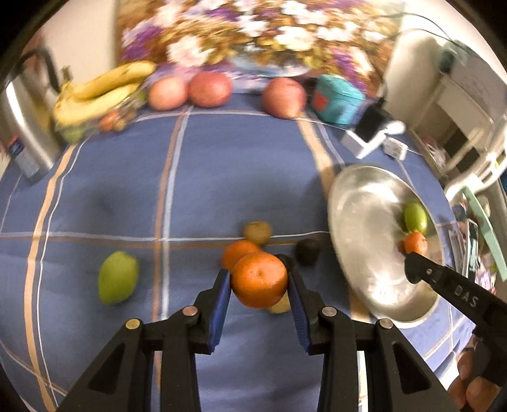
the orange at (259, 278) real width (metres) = 0.034
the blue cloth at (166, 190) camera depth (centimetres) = 21.1
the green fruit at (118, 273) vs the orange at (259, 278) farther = green fruit
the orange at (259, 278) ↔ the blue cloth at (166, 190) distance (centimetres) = 16.4
